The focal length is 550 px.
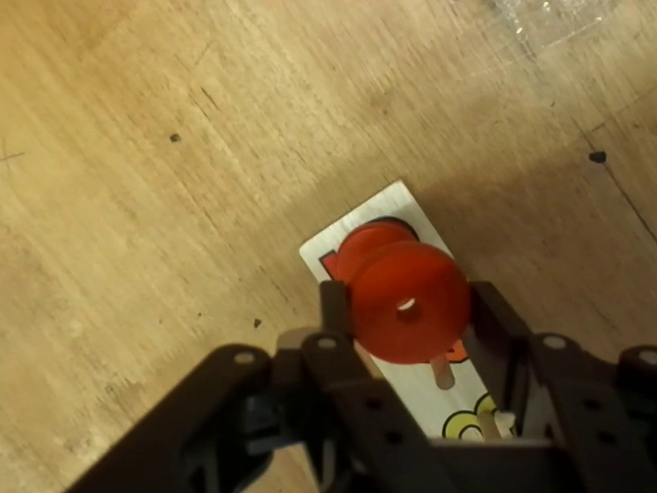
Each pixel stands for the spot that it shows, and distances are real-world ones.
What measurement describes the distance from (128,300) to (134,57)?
11.3 centimetres

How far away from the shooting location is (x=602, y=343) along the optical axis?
0.805ft

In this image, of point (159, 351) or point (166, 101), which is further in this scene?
point (159, 351)

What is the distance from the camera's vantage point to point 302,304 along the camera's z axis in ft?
0.840

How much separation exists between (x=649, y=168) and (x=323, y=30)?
5.69 inches

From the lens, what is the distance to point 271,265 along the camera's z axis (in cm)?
25.4

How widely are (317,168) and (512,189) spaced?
0.084m

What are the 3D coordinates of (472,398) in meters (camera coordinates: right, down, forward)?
(0.065, 0.069, 0.254)

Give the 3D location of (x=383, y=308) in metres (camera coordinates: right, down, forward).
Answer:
(0.016, 0.018, 0.161)

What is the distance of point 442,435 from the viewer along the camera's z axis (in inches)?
10.18

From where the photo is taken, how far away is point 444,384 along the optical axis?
253 mm

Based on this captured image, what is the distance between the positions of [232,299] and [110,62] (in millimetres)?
120

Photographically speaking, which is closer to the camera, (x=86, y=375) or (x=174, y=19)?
(x=174, y=19)

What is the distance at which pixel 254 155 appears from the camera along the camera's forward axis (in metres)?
0.245

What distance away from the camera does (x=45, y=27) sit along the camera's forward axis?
243 millimetres

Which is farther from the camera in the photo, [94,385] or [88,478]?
[94,385]

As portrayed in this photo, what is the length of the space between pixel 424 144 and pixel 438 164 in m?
0.010

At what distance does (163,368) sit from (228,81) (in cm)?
14.1

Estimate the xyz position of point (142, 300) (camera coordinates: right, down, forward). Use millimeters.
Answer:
(-90, 26, 264)

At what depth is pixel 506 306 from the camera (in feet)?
0.488

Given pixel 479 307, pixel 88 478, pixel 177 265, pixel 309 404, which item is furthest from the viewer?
pixel 177 265

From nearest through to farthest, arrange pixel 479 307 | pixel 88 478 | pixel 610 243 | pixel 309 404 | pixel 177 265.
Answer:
pixel 88 478, pixel 309 404, pixel 479 307, pixel 610 243, pixel 177 265

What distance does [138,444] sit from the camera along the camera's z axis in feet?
0.301
